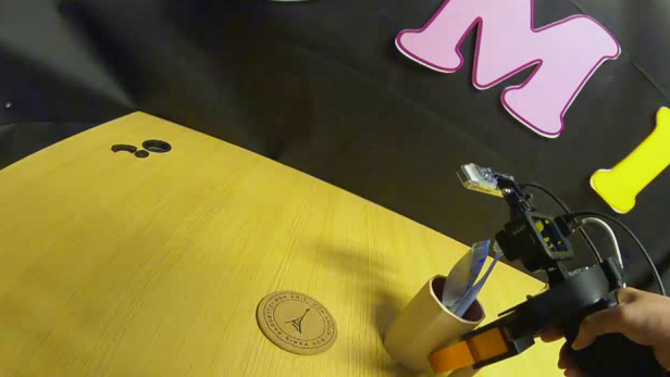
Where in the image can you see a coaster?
(x=296, y=322)
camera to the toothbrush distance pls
not in this picture
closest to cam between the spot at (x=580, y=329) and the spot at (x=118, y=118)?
the spot at (x=580, y=329)
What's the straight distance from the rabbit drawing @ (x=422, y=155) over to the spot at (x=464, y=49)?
not in the image
